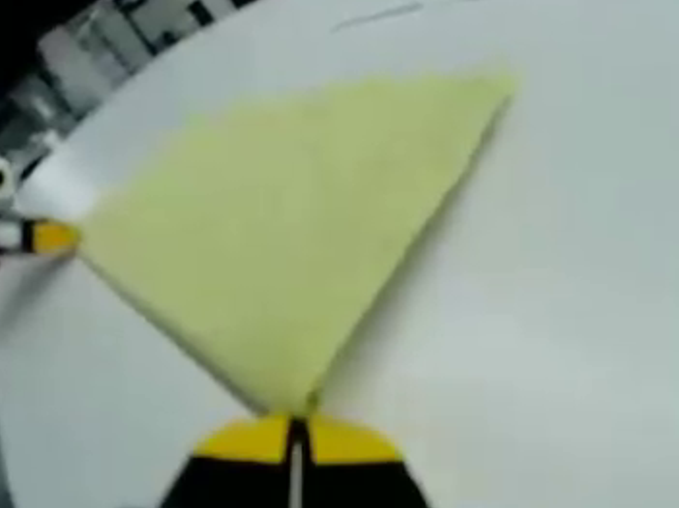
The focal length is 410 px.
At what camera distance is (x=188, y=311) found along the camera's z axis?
19.6 cm

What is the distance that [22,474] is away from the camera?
0.167 metres

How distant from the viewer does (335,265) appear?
0.534ft

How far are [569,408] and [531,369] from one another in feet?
0.060

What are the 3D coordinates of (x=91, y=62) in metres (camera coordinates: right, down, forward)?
(-3.592, -2.813, 4.662)

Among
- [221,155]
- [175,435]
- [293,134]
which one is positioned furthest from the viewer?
[221,155]

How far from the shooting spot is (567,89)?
0.603ft

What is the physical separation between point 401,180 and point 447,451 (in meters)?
0.116

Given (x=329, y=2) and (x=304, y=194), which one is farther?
(x=329, y=2)

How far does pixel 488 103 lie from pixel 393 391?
15.9 cm

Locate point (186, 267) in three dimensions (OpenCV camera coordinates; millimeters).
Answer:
(-87, 9, 222)

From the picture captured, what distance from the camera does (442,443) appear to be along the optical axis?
10.8 cm

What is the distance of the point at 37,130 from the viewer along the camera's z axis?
169.56 inches

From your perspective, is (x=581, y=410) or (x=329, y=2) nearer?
(x=581, y=410)

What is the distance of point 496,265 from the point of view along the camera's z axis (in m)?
0.141

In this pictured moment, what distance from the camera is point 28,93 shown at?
4086 millimetres

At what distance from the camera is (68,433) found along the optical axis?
0.177m

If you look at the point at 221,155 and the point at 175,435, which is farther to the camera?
the point at 221,155

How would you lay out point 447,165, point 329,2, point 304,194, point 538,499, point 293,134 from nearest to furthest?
1. point 538,499
2. point 447,165
3. point 304,194
4. point 293,134
5. point 329,2

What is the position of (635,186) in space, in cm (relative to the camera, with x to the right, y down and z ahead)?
(11.9, -2.4, 12.9)

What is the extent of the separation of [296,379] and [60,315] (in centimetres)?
25.8

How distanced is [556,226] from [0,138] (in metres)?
6.212

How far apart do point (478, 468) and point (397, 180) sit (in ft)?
0.410
